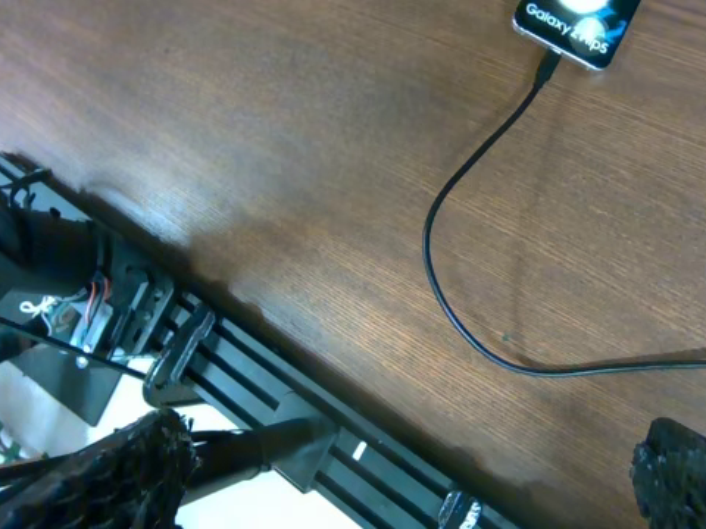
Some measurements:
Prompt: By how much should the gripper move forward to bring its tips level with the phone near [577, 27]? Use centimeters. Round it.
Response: about 29 centimeters

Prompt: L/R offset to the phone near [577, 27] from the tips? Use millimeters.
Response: right 106 millimeters

